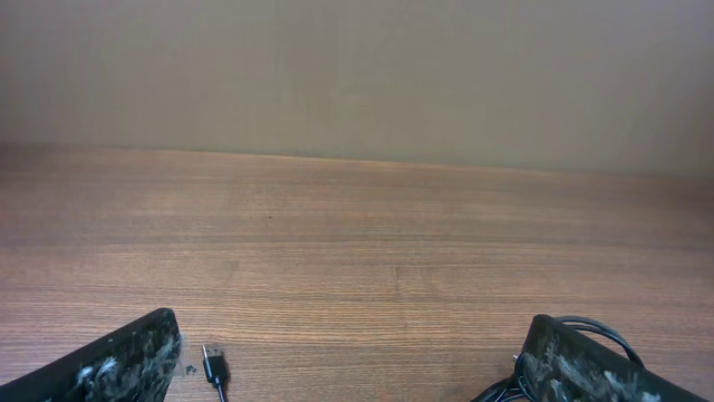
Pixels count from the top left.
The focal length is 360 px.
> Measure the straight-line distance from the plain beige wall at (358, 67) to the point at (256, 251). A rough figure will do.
336 mm
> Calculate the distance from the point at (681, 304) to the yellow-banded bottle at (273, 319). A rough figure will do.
Can't see any yellow-banded bottle
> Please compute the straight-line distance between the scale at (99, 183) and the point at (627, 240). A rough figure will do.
No scale visible
